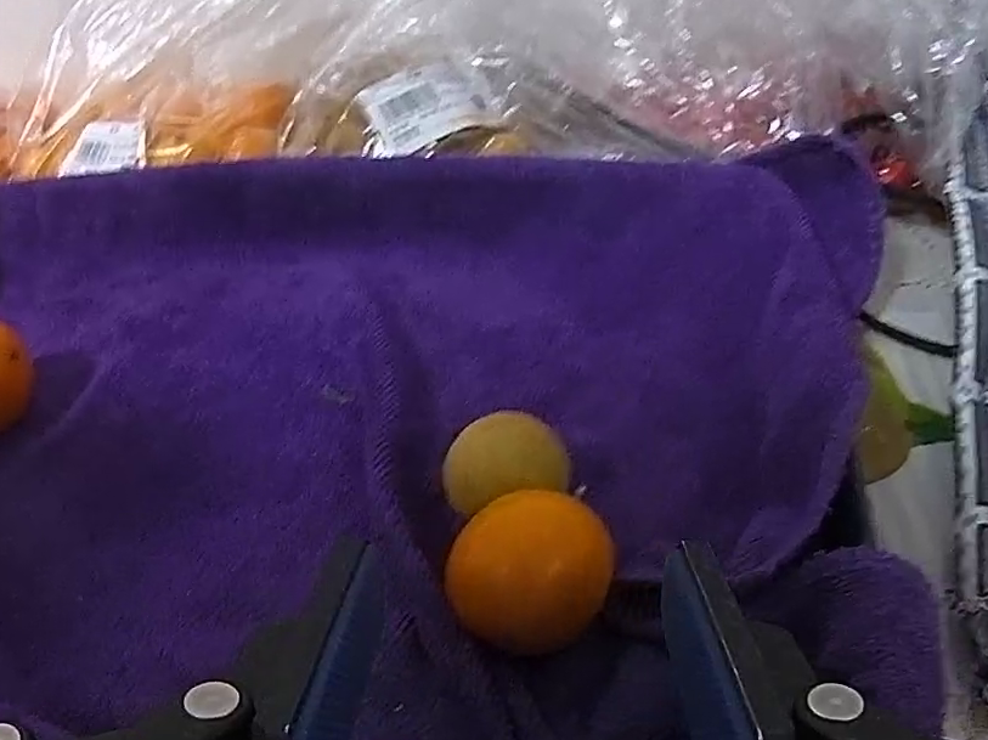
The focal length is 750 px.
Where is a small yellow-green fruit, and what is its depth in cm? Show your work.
Position in the image: (506, 462)
Edges: (442, 476), (563, 444)
Apparent size = √((563 - 442)² + (476 - 444)²) = 125 px
Real size ≈ 2.7 cm
Distance from the camera = focal length × real size / apparent size = 750 × 2.7 / 125 = 16.2 cm
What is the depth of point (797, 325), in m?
0.177
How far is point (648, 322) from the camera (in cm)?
21.9
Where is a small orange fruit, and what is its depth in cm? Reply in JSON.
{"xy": [530, 571], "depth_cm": 13.3}
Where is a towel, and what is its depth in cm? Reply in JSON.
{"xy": [266, 295], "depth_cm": 24.3}
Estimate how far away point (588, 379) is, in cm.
20.6
